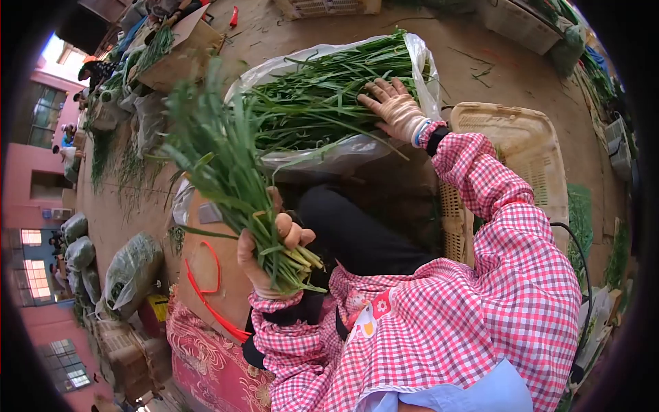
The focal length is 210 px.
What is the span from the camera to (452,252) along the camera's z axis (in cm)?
62.0

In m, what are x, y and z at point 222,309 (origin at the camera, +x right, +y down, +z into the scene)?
(-0.369, 0.371, 0.642)

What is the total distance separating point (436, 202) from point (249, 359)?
877 mm

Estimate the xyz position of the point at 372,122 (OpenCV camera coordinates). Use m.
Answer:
(0.114, -0.200, 0.456)

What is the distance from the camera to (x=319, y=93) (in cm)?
46.9

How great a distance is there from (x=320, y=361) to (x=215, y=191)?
0.361 meters

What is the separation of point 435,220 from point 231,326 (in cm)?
90.3

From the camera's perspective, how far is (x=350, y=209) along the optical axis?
1.482 feet

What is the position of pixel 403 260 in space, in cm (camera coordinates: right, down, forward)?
(16.9, 10.9, 41.2)

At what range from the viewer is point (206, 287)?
67.1 cm

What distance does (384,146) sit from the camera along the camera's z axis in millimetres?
453

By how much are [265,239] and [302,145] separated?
0.321 m

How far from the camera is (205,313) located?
2.191 ft

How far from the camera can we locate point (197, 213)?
0.689m

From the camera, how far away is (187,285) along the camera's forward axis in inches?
27.35

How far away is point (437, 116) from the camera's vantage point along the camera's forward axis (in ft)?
1.202
